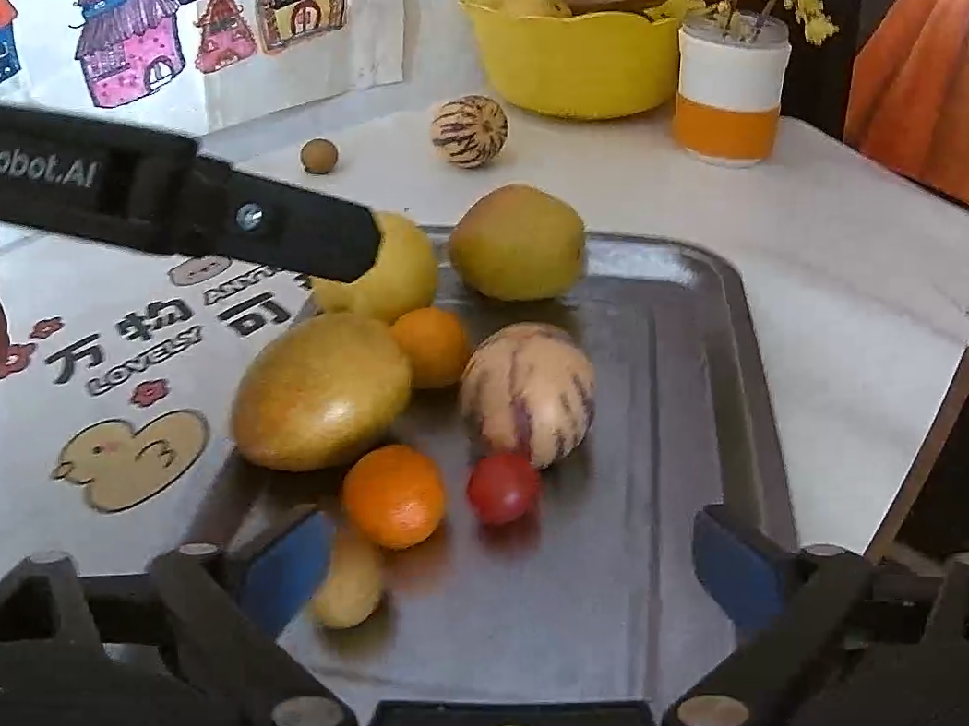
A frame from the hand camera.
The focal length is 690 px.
> If the wrist camera were aimed at the cherry tomato at pixel <502, 487>, which way should it pan to aim at the small brown fruit at pixel <317, 155>, right or left?
1. left
2. right
1
> In the horizontal range covered by the white-and-orange cup and the cherry tomato at pixel <502, 487>, is the white-and-orange cup at the right or left end?
1. left
2. right
2
> If the robot clears objects from right to left in the image, which does it pick first, the white-and-orange cup or the small brown fruit at pixel <317, 155>?
1. the white-and-orange cup
2. the small brown fruit
1
> Suppose the little yellow fruit at pixel <350, 582> and the striped pepino melon swapped spots. In the image, which side of the little yellow fruit at pixel <350, 582> would the striped pepino melon then be on: right or left?
1. right
2. left
2
> Compared with the little yellow fruit at pixel <350, 582>, does the white-and-orange cup need the focus ring turned more toward infinity?
1. yes
2. no
1
